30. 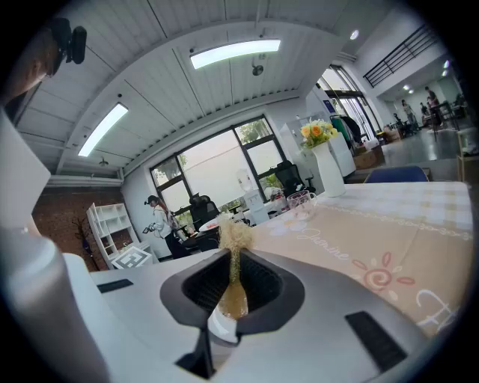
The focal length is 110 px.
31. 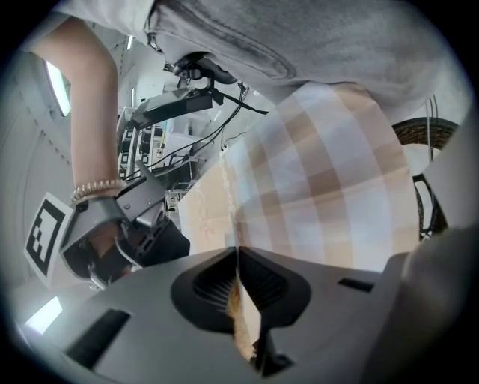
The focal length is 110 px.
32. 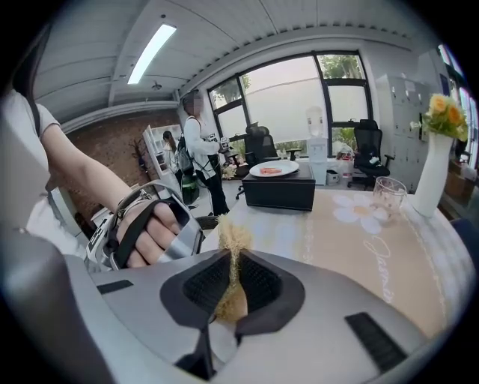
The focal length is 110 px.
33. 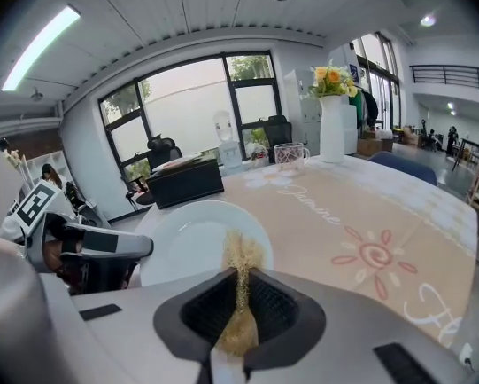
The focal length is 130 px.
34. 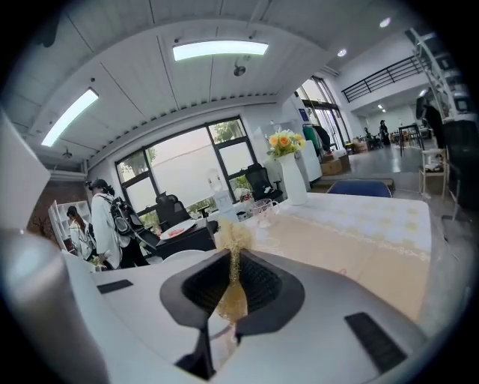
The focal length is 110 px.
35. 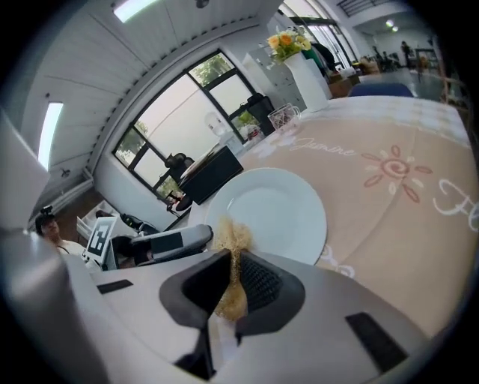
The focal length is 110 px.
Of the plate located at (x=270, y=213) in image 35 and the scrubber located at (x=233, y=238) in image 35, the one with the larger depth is the plate.
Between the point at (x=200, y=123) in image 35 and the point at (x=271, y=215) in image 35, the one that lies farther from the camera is the point at (x=200, y=123) in image 35.
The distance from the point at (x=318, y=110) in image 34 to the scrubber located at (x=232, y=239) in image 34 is 17.9 feet.
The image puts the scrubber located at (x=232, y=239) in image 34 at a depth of 0.4 feet.
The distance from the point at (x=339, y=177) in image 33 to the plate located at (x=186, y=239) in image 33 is 1.3 feet.
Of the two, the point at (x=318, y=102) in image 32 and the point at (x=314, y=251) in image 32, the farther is the point at (x=318, y=102) in image 32.
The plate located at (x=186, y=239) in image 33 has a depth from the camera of 0.5 feet.
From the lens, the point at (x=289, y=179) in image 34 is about 1.6 feet away.
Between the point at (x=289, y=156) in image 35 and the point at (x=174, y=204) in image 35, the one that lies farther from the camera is the point at (x=174, y=204) in image 35.
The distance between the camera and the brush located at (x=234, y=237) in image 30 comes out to 0.3 feet.
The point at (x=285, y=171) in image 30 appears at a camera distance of 7.6 feet.
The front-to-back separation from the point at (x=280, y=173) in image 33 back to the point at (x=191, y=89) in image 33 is 5.6 feet.
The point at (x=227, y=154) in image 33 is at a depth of 7.2 feet.
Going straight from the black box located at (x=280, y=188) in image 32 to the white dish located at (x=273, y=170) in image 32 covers 0.2 feet.
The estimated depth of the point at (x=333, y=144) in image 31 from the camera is 0.3 feet.
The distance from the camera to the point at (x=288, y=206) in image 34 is 1.7 feet.
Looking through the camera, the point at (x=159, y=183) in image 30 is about 9.2 feet away.
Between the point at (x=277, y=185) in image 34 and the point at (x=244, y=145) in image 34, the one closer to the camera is the point at (x=277, y=185) in image 34.
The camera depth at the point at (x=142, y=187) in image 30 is 8.3 feet.
